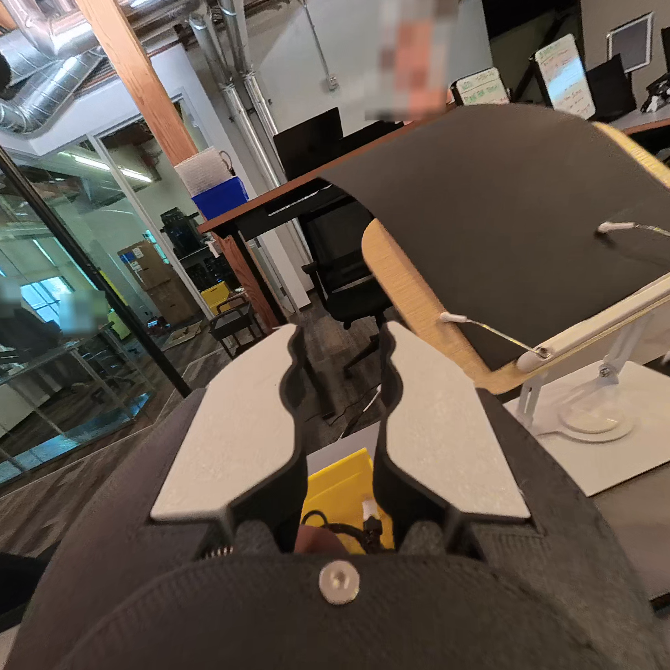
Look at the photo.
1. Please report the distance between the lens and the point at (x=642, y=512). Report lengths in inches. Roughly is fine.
12 inches
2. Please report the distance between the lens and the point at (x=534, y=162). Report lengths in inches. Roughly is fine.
16 inches
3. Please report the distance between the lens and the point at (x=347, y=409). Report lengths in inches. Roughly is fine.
76 inches
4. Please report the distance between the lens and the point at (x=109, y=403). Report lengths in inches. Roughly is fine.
147 inches
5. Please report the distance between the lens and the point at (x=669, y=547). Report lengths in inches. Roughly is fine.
10 inches
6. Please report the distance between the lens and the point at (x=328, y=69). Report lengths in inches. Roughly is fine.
154 inches
